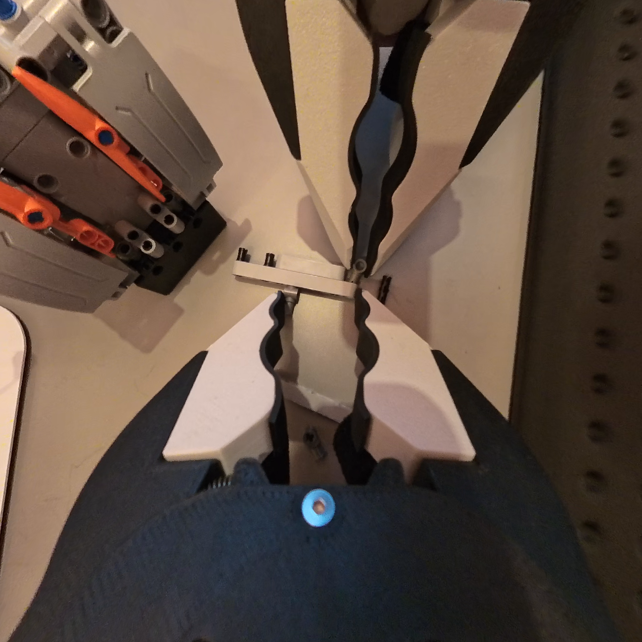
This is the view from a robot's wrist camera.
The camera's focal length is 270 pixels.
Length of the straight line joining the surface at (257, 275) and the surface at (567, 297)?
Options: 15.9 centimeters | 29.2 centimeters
15.9 centimeters
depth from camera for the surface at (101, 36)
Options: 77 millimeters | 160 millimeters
77 millimeters
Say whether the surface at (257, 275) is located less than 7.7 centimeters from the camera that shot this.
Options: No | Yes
No
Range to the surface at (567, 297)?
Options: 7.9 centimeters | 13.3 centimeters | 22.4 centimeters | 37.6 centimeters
13.3 centimeters
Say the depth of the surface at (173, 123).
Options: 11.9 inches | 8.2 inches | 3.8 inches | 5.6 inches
3.8 inches
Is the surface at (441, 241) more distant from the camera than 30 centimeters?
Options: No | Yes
No
